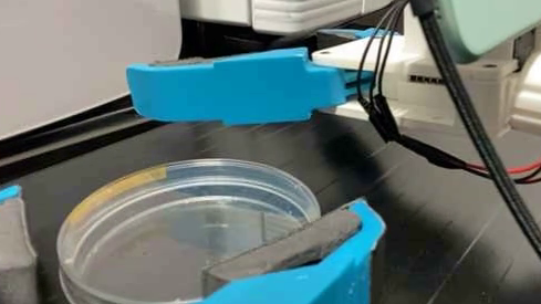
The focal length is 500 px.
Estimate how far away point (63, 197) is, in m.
0.226
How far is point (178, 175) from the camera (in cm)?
21.2
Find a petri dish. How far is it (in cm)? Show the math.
Pixel: (136, 244)
Endpoints: (72, 303), (260, 165)
Size in the image = √((260 − 72)² + (303 − 165)²) = 233 px
True size ≈ 8.7 cm
Distance = focal length × true size / size in the image = 500 × 8.7 / 233 = 18.7 cm
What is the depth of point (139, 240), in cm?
18.6
